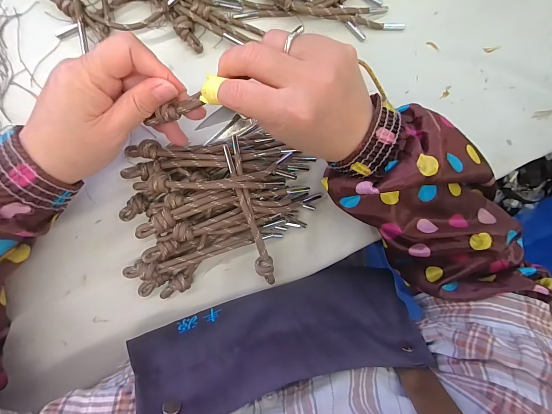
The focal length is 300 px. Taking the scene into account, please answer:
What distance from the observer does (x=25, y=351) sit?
0.271 m

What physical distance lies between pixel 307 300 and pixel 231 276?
0.249 ft

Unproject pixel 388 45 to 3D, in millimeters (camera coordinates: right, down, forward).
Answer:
(116, -166, 312)

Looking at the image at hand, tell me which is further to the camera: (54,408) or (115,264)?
(115,264)

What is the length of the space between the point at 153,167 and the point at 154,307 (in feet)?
0.427

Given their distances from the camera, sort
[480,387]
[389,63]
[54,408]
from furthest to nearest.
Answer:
[389,63], [480,387], [54,408]

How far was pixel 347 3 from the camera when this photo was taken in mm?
301

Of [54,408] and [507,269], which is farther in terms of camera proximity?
[507,269]

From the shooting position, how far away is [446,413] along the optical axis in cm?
21.7

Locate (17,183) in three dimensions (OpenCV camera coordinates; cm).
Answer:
(-16.3, -1.5, 19.1)

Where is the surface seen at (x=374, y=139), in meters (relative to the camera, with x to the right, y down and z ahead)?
(0.071, -0.049, 0.220)

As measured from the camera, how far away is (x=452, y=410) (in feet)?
0.717

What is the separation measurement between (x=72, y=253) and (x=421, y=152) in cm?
30.1

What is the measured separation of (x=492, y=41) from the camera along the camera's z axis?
329 millimetres

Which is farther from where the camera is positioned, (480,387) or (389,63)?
(389,63)

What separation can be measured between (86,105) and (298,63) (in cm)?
13.1

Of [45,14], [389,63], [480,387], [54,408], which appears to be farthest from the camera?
[389,63]

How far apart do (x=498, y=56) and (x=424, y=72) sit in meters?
0.088

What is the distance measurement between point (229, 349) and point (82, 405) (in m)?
0.104

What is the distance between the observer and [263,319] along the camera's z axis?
261mm

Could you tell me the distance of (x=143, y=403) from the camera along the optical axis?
207mm

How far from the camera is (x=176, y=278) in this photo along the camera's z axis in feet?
0.894

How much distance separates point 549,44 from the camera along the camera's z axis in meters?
0.341
